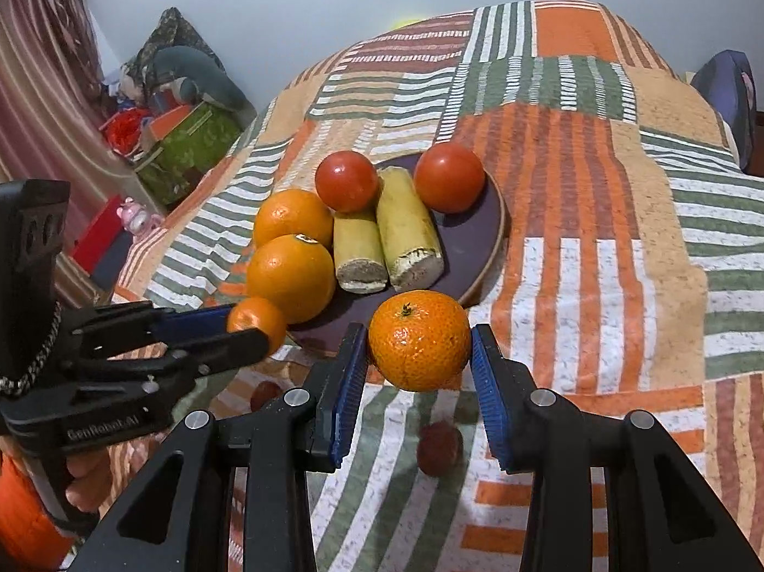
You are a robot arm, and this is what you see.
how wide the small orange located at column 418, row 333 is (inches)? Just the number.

1.4

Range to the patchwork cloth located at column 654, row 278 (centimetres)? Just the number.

15.1

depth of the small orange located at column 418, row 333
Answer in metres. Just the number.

0.108

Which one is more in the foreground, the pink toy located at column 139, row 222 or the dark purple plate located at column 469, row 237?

dark purple plate

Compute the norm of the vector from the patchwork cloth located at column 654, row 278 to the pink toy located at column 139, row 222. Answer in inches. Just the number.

44.2

